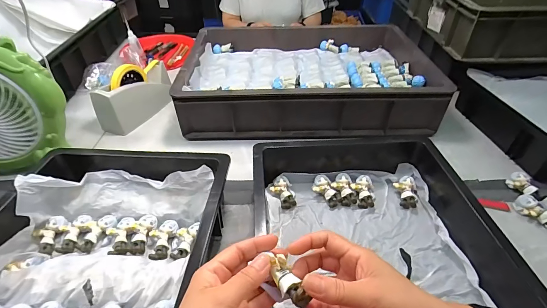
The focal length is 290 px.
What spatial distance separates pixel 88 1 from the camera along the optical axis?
37.70 inches

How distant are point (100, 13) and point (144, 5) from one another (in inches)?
52.67

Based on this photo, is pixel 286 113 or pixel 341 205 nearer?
pixel 341 205

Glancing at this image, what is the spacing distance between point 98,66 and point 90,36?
0.12 meters

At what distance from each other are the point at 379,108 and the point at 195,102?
377 millimetres

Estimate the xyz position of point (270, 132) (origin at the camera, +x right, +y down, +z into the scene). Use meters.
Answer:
(-0.006, -0.048, 0.648)

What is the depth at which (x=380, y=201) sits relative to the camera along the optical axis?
20.14 inches

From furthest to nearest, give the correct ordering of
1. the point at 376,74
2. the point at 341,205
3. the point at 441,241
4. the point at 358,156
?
the point at 376,74
the point at 358,156
the point at 341,205
the point at 441,241

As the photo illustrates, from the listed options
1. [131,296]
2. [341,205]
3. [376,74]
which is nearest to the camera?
[131,296]

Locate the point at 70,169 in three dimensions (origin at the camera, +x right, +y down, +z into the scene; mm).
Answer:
(-340, 27, 491)

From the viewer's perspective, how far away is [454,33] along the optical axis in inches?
26.02

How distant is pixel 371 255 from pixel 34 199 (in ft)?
1.57

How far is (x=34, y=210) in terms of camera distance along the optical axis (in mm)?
441

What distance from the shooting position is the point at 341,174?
1.741 ft

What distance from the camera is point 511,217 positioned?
1.531 ft

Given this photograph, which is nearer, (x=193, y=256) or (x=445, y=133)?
(x=193, y=256)

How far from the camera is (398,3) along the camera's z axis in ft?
3.43

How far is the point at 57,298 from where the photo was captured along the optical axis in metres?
0.38

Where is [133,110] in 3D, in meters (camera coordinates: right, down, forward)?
(-0.318, -0.099, 0.668)

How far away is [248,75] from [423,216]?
50.7cm

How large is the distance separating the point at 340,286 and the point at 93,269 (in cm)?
33.6

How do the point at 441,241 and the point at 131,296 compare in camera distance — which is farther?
the point at 441,241

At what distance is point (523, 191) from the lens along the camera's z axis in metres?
0.49
